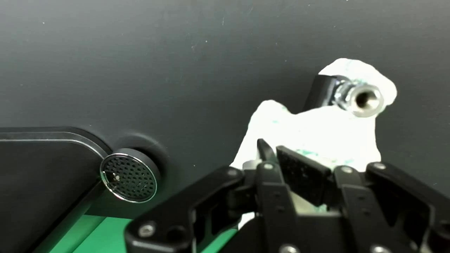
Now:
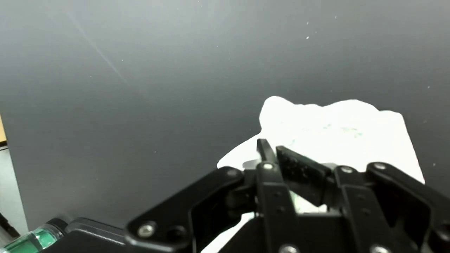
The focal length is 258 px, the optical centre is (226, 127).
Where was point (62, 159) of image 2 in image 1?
out of view
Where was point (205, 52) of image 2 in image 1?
out of view
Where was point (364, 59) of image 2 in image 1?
out of view
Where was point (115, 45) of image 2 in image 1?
out of view
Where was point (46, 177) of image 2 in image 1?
out of view
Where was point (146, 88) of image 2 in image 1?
out of view
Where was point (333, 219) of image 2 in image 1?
on the gripper
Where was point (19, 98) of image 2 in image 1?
out of view
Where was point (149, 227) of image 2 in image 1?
on the gripper
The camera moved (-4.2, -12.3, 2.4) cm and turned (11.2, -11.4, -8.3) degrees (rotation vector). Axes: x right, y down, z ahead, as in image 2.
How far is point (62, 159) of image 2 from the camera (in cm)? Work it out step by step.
Match in image 1: out of view, so can't triangulate
Depth by eye ≈ 46.6 cm
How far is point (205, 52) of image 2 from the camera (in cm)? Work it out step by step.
Match in image 1: out of view, so can't triangulate
Depth by eye ≈ 29.8 cm
